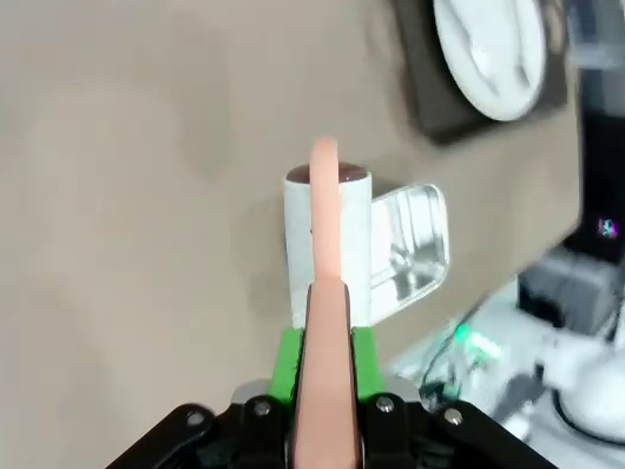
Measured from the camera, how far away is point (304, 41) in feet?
1.319

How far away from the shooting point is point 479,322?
34.29 inches

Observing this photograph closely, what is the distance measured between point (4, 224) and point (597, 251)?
284.4 centimetres

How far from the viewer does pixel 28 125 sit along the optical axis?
0.951ft

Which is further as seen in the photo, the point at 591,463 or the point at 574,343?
the point at 591,463

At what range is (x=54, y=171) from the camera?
0.310m

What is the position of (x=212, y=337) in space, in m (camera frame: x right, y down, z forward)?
(-0.100, 0.103, 0.415)

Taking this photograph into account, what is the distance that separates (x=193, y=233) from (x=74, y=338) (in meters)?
0.150

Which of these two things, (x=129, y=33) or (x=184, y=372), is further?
(x=184, y=372)

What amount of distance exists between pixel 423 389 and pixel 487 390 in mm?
286

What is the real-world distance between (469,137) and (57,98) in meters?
0.496

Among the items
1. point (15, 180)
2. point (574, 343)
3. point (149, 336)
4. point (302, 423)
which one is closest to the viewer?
point (302, 423)

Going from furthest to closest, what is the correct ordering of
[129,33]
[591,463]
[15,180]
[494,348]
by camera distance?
[591,463] → [494,348] → [129,33] → [15,180]

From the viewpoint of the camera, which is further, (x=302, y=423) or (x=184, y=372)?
(x=184, y=372)

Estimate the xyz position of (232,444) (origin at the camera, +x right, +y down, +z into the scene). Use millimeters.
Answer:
(-21, 55, 102)

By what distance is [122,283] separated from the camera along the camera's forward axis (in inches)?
14.08

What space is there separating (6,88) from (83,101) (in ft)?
0.231

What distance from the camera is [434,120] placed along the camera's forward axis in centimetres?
50.5

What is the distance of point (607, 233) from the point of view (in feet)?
7.114

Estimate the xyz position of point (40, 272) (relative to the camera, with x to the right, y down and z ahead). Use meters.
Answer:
(-0.234, 0.032, 0.317)

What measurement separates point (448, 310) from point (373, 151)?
276mm

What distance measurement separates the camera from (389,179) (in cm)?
49.3

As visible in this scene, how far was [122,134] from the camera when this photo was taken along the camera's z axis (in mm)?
334
